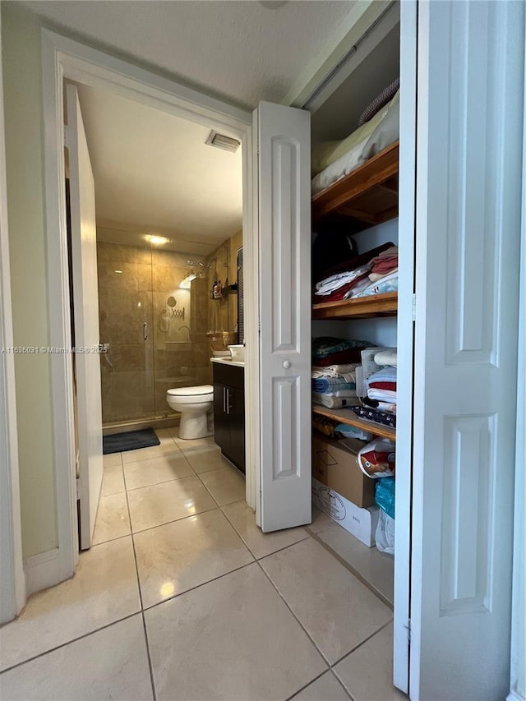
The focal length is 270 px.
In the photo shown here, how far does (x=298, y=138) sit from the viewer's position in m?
1.40

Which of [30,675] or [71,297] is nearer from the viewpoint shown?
[30,675]

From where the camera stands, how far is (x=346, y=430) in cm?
156

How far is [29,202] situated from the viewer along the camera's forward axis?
1.08 m

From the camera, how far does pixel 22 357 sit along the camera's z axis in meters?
1.09

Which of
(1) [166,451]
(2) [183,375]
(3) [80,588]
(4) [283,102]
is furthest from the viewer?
(2) [183,375]

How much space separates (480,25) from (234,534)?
2.05 meters

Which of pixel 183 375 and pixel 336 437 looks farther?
pixel 183 375

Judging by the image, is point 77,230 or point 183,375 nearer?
point 77,230

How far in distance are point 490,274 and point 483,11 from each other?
0.66 metres

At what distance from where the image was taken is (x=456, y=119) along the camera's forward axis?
69cm

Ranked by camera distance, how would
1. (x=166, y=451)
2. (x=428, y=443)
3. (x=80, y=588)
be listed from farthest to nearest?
(x=166, y=451)
(x=80, y=588)
(x=428, y=443)

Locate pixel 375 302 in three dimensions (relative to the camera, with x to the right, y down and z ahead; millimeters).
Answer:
(495, -210, 1206)

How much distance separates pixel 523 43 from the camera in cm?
70

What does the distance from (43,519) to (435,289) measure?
5.45 feet

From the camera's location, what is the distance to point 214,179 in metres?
2.12

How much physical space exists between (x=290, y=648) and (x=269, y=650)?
67 millimetres

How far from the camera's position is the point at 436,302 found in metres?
0.69

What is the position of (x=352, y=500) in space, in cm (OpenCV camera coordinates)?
(47, 77, 142)

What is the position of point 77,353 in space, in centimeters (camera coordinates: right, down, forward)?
(-90, 2, 133)

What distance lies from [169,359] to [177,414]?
28.8 inches

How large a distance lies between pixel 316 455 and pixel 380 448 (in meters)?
0.50

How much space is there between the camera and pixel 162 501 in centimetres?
174
